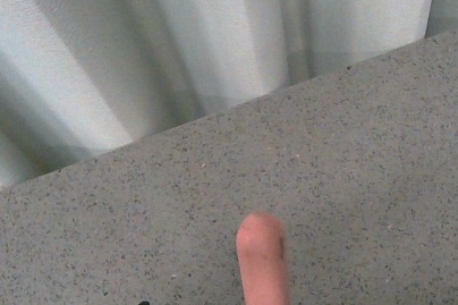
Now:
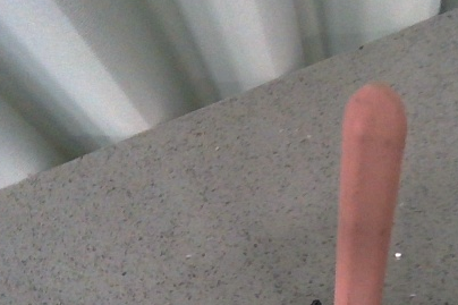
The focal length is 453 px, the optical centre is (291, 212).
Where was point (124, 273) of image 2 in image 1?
[105, 293]
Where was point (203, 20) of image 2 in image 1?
[192, 35]
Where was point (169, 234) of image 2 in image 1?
[153, 252]
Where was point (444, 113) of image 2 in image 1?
[431, 137]
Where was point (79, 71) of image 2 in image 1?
[63, 83]
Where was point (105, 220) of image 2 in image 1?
[86, 237]
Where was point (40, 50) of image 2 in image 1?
[22, 60]
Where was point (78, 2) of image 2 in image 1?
[66, 14]
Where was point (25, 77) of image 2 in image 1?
[3, 87]
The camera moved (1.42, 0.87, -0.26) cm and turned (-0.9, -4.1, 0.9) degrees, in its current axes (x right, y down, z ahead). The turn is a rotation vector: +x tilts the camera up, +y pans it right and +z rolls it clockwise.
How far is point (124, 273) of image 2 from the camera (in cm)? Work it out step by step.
In image 1: (105, 293)
Lens distortion: small
With the camera's turn undone = (105, 293) rotated by (0.9, 4.1, -0.9) degrees = (143, 286)
Parallax in x = 143 - 124 = 19 px
Pixels from centre = 143 - 291 = -148 px
Depth = (focal length × move right - pixels from centre × move ahead) / parallax = (453 × 1.42 - (-148) × (-0.26)) / 19 = (643.26 - 38.48) / 19 = 604.78 / 19 = 31.8 cm
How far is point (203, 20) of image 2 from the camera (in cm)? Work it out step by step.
In image 1: (192, 35)
Lens distortion: small
With the camera's turn undone = (192, 35) rotated by (0.9, 4.1, -0.9) degrees = (222, 30)
Parallax in x = 222 - 203 = 19 px
Pixels from centre = 222 - 291 = -69 px
Depth = (focal length × move right - pixels from centre × move ahead) / parallax = (453 × 1.42 - (-69) × (-0.26)) / 19 = (643.26 - 17.94) / 19 = 625.32 / 19 = 32.9 cm
